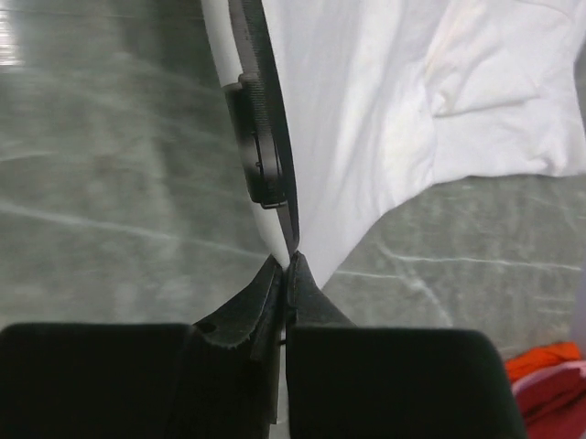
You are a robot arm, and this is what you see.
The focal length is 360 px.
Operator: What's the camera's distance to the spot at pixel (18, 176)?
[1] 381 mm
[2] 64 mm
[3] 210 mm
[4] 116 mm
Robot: [3] 210 mm
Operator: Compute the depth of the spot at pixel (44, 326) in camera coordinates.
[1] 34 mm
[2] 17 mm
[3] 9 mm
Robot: [1] 34 mm
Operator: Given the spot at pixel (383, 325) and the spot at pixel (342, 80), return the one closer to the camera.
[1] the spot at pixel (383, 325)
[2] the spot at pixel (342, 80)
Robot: [2] the spot at pixel (342, 80)
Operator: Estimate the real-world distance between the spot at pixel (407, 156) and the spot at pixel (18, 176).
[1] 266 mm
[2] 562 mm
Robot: [1] 266 mm
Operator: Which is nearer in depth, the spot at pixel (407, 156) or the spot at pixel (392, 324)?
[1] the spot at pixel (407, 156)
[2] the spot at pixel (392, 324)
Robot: [1] the spot at pixel (407, 156)
